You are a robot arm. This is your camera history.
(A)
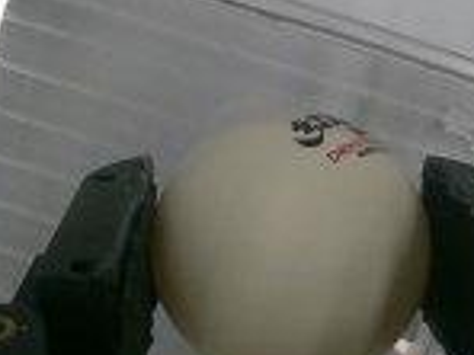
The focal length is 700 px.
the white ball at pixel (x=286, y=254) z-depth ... 2.8 inches
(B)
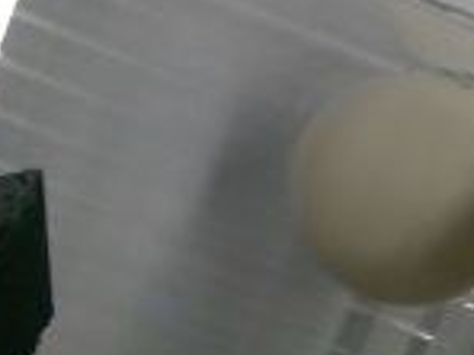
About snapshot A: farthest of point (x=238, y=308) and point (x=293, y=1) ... point (x=293, y=1)
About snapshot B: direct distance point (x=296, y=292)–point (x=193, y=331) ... 1.0 inches
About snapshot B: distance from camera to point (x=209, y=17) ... 5.6 inches
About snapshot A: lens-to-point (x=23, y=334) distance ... 2.7 inches
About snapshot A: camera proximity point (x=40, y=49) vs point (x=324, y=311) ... point (x=324, y=311)
